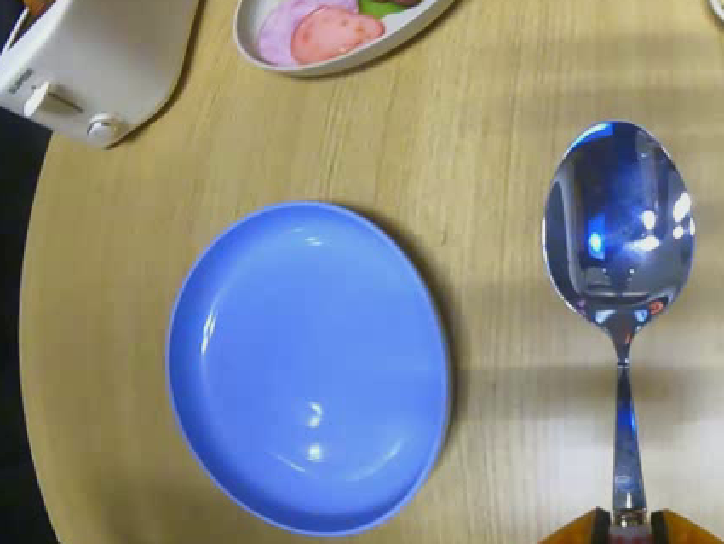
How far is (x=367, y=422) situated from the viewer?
311 mm

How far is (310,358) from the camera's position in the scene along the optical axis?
33.7cm

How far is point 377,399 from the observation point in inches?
12.20

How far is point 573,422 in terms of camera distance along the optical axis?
0.263 m

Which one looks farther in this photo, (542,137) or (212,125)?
(212,125)

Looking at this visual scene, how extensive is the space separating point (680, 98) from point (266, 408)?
0.326 m

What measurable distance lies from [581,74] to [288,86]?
0.213 meters

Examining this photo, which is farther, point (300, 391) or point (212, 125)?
point (212, 125)

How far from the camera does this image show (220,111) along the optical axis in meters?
0.429

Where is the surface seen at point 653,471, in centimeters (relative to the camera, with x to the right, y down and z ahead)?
(13.9, 11.9, 23.8)

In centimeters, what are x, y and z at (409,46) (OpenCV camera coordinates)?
(1.8, -17.0, 35.2)

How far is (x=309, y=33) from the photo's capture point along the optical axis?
0.378 meters

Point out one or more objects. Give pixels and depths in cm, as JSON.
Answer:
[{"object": "spoon", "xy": [619, 232], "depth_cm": 14.3}]

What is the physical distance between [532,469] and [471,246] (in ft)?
0.468

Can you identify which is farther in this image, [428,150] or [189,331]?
[189,331]

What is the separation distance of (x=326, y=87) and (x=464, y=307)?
8.05 inches

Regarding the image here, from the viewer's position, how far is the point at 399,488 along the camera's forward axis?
0.912 feet

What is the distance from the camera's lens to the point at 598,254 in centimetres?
14.6
